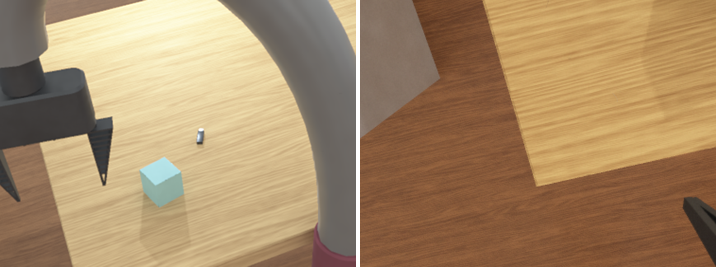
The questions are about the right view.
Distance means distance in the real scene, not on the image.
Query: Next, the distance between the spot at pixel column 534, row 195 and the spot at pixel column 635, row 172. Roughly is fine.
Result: about 39 centimeters
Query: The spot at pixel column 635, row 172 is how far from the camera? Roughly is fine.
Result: about 115 centimeters
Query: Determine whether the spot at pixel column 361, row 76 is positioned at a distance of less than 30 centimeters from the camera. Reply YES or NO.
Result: NO
